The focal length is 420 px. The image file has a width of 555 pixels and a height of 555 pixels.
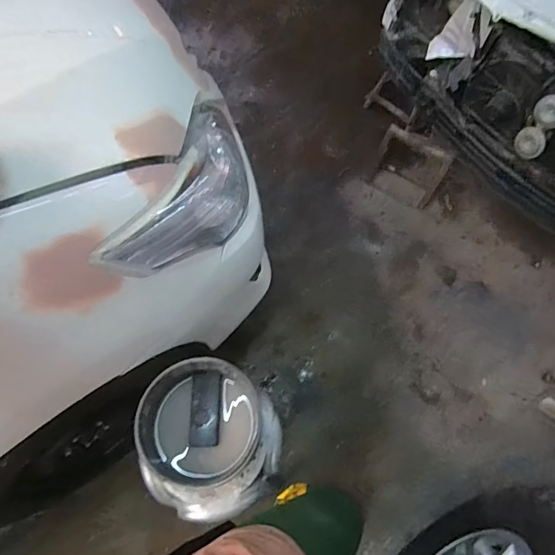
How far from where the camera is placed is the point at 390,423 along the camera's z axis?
1473 mm

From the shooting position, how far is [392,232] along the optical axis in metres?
1.902

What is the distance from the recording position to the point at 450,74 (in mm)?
1558

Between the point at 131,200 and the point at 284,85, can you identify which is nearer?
the point at 131,200

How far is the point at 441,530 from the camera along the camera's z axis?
1183mm

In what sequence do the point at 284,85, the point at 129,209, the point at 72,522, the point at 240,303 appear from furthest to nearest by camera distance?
the point at 284,85 → the point at 72,522 → the point at 240,303 → the point at 129,209

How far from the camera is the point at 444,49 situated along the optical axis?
5.382ft

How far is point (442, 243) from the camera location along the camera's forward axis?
6.125 feet

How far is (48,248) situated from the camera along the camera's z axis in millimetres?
573

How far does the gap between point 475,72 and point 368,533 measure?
157.4 cm

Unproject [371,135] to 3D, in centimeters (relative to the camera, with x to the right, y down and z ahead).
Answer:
(47.1, -71.2, 211.0)

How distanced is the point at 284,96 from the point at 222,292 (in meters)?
1.581

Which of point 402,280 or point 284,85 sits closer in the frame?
point 402,280

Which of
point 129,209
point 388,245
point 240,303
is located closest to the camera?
point 129,209

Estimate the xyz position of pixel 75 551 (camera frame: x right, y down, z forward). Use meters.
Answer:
(-0.619, 0.840, 1.300)

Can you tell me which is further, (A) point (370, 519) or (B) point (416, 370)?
(B) point (416, 370)

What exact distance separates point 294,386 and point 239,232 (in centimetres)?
80.4

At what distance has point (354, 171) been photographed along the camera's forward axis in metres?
1.985

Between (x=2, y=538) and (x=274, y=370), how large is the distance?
97.7cm

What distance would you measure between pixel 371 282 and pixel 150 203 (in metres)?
1.229

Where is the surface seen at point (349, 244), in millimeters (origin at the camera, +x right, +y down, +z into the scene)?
(315, -144, 1857)

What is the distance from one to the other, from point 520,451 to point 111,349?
139.5 cm

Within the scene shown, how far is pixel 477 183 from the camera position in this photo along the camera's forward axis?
6.232 ft
